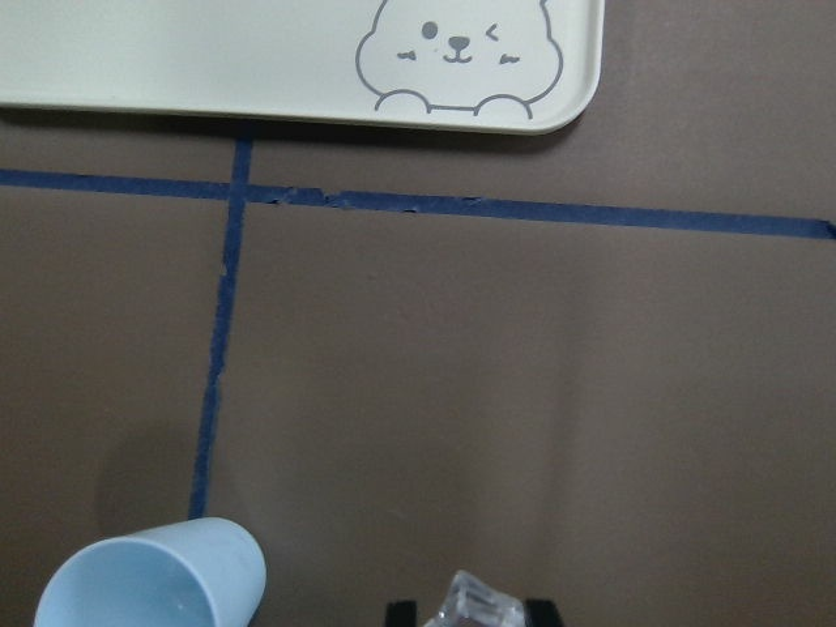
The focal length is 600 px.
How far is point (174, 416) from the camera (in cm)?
32.8
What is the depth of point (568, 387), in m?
0.308
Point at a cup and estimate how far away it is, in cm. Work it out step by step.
Position in the image: (150, 575)
Endpoints: (55, 572), (265, 572)
Span in pixels = 265 − 55 = 210 px
True span ≈ 9.5 cm
Distance from the camera = focal length × true span ÷ span in pixels = 600 × 9.5 ÷ 210 = 27.1 cm
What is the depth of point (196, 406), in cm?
32.8
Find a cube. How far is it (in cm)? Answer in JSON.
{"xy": [473, 602], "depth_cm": 20.6}
